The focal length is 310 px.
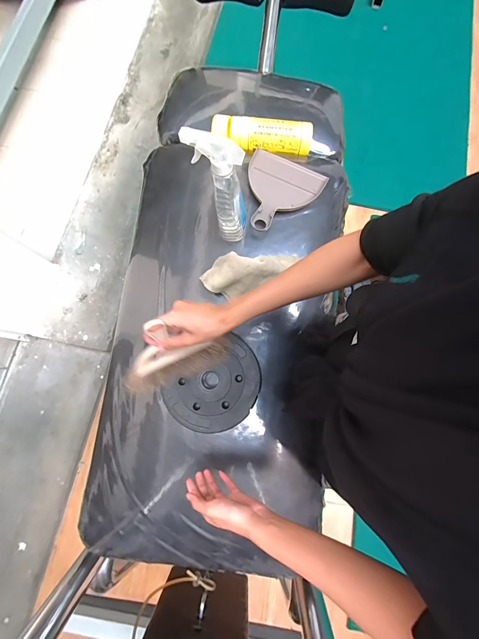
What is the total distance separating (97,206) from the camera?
131.9 centimetres

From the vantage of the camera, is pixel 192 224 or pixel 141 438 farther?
pixel 192 224

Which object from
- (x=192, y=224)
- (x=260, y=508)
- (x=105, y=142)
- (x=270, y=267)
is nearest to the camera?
(x=260, y=508)

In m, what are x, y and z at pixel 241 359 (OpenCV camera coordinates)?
(0.006, 0.069, 0.557)

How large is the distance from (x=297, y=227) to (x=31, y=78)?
2098 mm

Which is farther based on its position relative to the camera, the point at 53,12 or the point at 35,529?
the point at 53,12

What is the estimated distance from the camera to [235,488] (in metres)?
0.500

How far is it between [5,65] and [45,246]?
0.945 metres

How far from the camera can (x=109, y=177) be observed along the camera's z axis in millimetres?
1341

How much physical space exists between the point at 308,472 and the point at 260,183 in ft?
1.900

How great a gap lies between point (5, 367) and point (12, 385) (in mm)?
79

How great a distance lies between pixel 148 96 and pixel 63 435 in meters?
1.514

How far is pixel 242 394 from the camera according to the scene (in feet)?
1.823

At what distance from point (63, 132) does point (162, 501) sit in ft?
7.385

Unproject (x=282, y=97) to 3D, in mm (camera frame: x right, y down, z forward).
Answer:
(114, -585, 787)

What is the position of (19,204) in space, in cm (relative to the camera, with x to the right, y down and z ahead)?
(-118.0, -62.2, 170.5)

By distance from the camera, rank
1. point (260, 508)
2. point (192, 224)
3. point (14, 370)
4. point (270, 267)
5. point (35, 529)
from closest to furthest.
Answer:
1. point (260, 508)
2. point (270, 267)
3. point (192, 224)
4. point (35, 529)
5. point (14, 370)

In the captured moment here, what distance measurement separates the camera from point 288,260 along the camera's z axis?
1.944ft

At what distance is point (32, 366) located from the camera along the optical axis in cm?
122.8

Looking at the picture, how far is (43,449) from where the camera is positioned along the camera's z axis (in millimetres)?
1167

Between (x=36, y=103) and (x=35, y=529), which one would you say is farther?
(x=36, y=103)

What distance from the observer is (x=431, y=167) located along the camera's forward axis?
1.527 m

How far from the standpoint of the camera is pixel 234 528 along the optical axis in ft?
1.351
